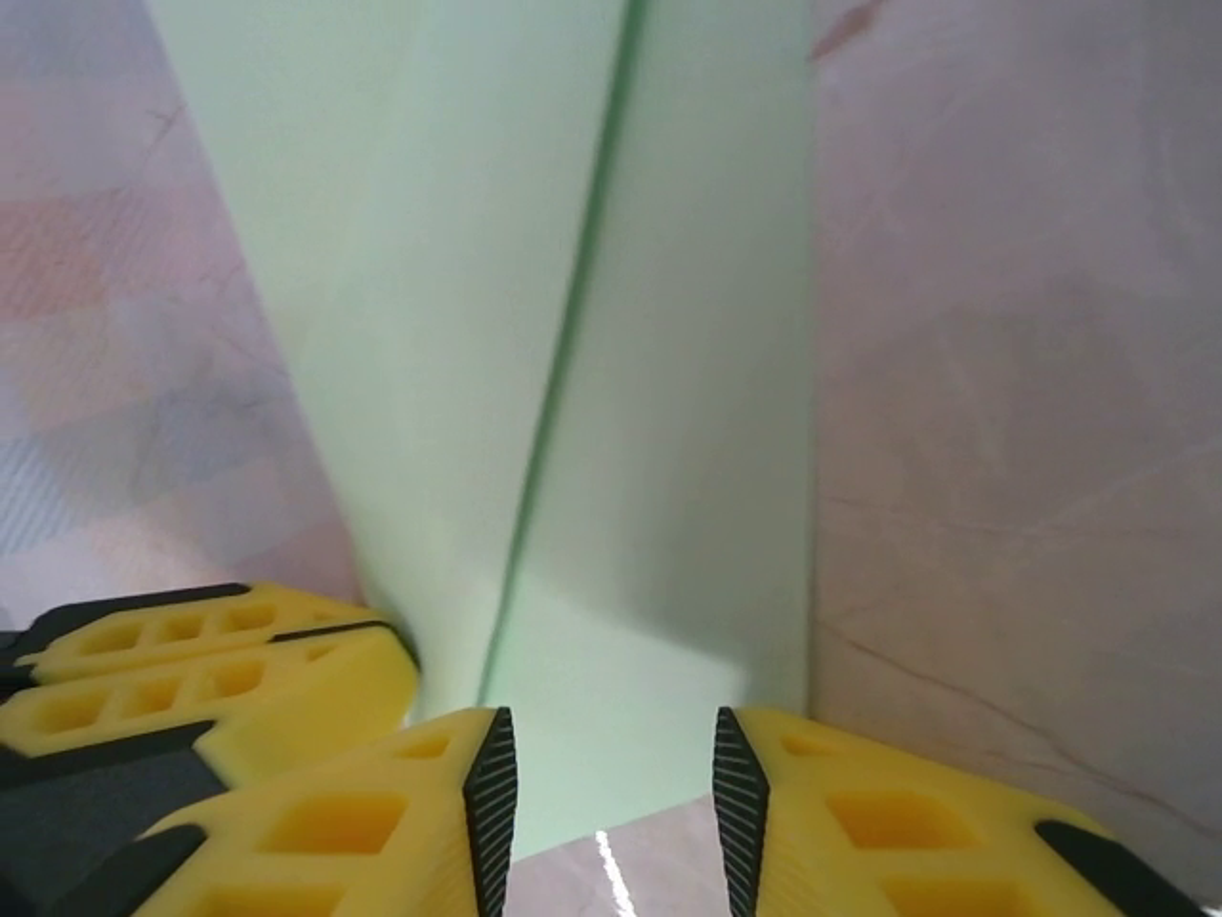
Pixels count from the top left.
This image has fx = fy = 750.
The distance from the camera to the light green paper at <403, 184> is 10.1 cm.
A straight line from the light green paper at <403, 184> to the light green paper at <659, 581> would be 6.3 cm long.
